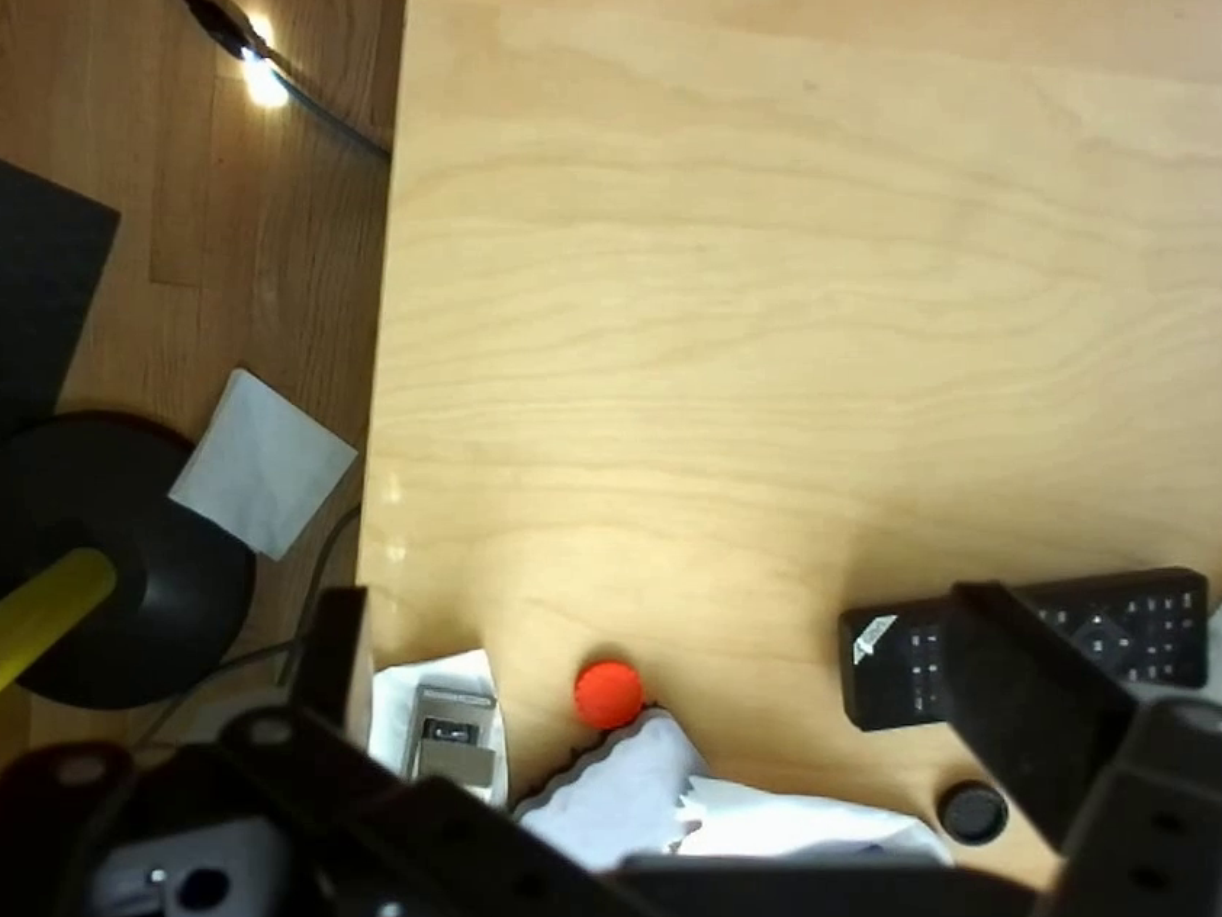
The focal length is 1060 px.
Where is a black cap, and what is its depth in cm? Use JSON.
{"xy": [974, 813], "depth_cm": 50.3}
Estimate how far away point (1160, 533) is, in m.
0.484
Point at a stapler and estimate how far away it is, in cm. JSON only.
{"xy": [450, 734], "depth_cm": 48.0}
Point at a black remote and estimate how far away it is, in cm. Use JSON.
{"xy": [891, 668], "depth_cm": 46.7}
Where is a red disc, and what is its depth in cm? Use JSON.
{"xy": [608, 692], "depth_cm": 48.8}
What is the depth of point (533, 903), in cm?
8.3
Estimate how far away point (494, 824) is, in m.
0.092
